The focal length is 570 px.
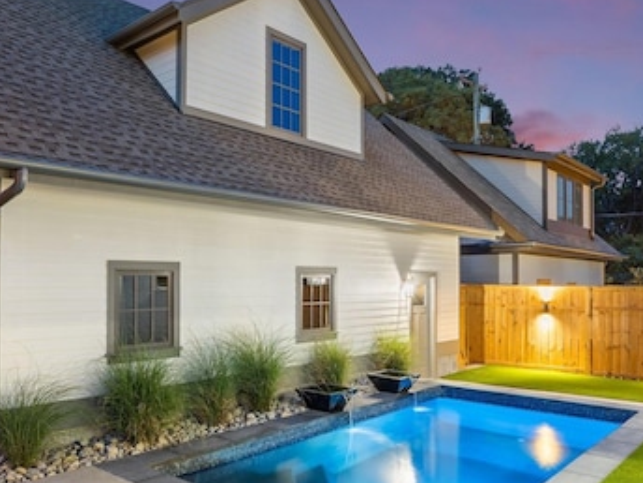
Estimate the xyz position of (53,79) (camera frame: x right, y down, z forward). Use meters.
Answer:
(-3.33, -2.01, 6.77)

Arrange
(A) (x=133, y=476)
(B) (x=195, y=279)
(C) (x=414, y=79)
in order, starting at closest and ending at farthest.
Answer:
(A) (x=133, y=476) → (B) (x=195, y=279) → (C) (x=414, y=79)

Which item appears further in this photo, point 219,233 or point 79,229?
point 219,233

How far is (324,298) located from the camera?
31.9 ft

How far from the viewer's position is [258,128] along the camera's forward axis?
9310 mm

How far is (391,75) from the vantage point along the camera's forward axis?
3656 centimetres

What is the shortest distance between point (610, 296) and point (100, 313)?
32.7ft

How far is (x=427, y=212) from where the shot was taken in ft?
37.7

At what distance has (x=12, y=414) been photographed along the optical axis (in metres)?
5.16

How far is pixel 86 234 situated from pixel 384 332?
6405mm

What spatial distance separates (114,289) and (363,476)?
146 inches

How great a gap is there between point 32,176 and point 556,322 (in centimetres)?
1077

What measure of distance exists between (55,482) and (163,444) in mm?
1414

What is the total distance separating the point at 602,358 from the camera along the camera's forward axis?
12.1 metres

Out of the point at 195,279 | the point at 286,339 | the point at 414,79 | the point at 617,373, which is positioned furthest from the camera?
the point at 414,79

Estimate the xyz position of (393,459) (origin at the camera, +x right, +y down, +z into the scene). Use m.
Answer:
(0.92, 2.88, 7.64)

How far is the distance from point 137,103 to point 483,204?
31.1ft

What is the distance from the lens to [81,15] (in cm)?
892

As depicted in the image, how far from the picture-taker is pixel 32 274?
5.67 m

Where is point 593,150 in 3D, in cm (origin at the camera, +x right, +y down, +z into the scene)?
(1854, -624, 4277)

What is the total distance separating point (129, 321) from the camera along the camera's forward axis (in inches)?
262

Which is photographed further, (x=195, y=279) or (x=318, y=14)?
(x=318, y=14)

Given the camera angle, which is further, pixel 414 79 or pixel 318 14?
pixel 414 79
